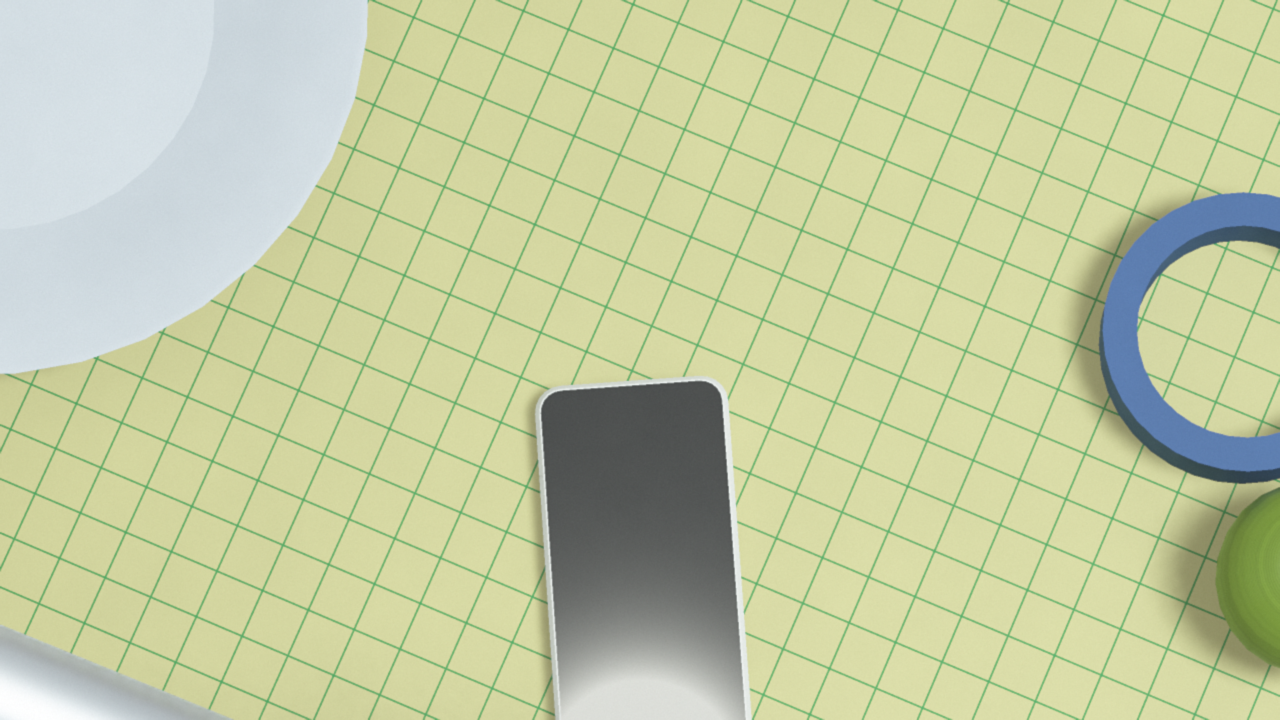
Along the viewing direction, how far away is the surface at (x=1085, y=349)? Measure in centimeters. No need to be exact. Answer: 202
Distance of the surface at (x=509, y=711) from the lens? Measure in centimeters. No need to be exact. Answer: 200
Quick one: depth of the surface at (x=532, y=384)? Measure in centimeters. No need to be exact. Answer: 202
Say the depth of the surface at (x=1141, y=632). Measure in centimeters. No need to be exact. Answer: 200
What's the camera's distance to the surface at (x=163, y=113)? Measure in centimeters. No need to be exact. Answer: 204
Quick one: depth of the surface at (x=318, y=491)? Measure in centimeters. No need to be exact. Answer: 202
